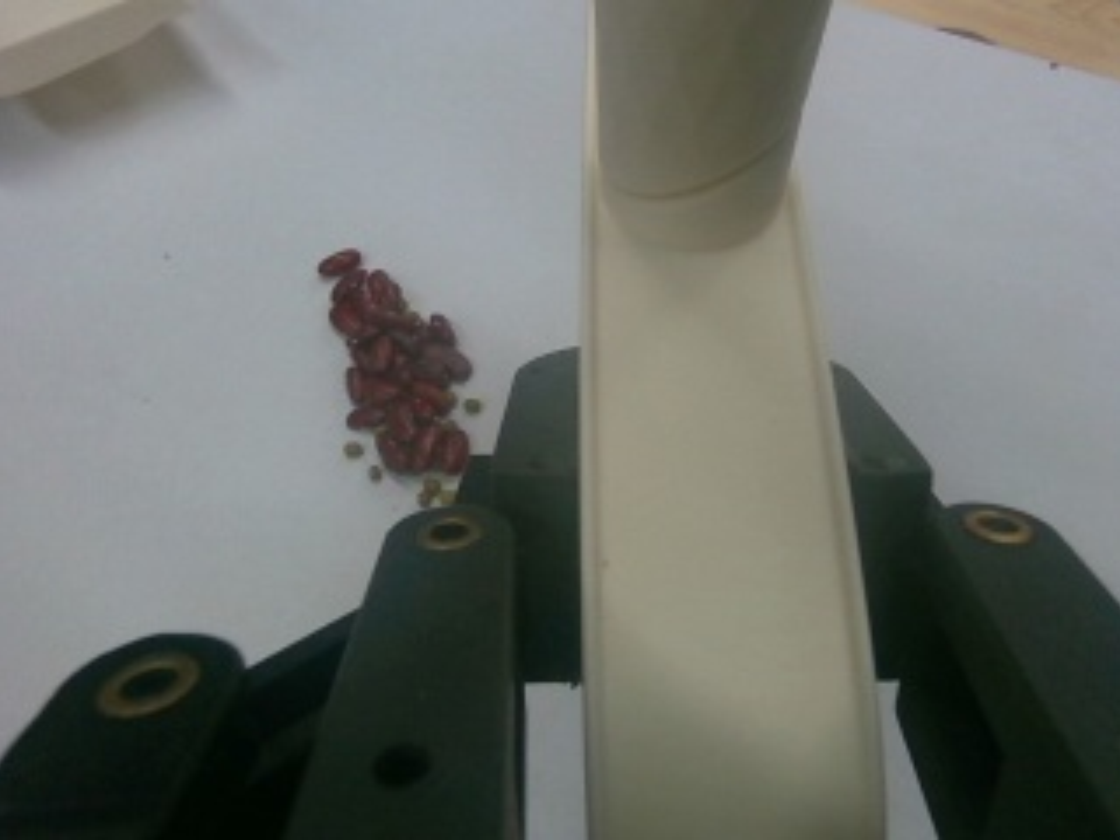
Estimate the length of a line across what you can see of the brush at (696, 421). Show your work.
Physical size ≈ 2.6 cm
Endpoints: (577, 427), (833, 415)
Apparent size = √((833 - 577)² + (427 - 415)²) = 256 px
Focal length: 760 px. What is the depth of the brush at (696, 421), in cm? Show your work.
Distance from the camera = focal length × physical size / apparent size = 760 × 2.6 / 256 = 7.7 cm
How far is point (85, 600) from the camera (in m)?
0.215
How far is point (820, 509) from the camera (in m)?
0.074
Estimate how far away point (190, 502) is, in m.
0.230
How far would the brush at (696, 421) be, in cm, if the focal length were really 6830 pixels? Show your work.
Distance from the camera = focal length × physical size / apparent size = 6830 × 2.6 / 256 = 69.4 cm
